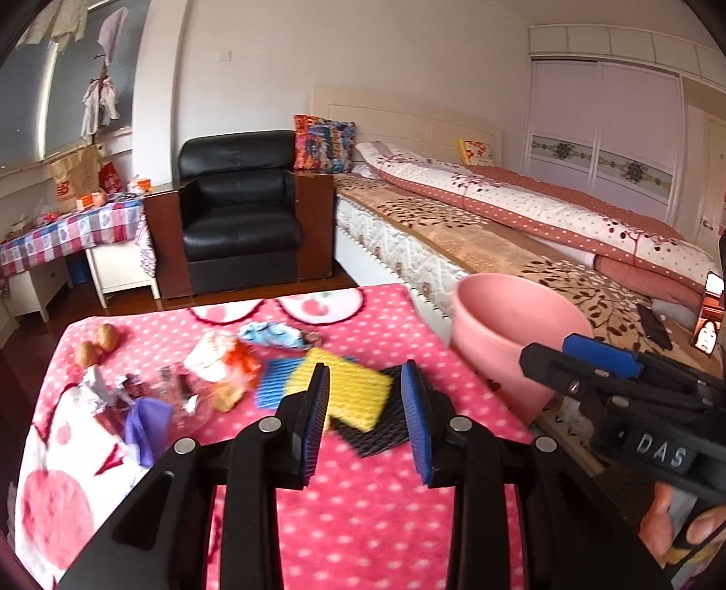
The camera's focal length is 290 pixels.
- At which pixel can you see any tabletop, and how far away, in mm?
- (387, 526), 151 mm
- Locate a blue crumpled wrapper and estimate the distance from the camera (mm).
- (270, 335), 300 mm
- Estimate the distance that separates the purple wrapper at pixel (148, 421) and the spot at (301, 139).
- 1703 mm
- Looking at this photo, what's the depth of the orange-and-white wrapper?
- 215 mm
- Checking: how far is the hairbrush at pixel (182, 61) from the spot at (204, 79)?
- not in view
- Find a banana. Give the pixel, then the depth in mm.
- no banana in this image
